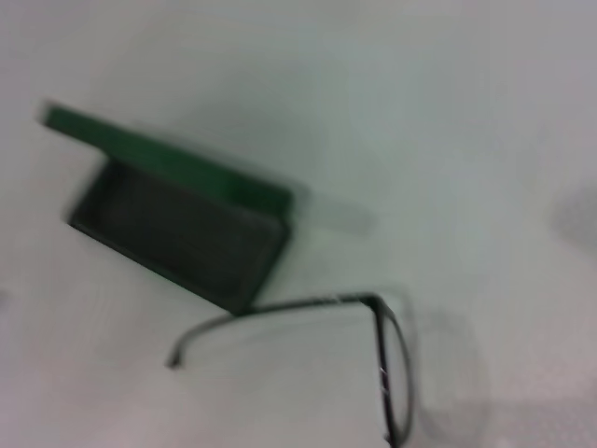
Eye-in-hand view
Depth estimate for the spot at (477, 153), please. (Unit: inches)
12.2 inches.

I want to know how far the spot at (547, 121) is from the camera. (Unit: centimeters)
I'd say 30.8 centimeters.

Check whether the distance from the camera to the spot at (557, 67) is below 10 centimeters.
Nope

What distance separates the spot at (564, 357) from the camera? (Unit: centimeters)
Estimated at 26.4 centimeters.

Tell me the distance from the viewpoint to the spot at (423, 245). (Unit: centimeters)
30.2 centimeters, roughly.

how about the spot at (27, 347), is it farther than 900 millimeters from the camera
Nope

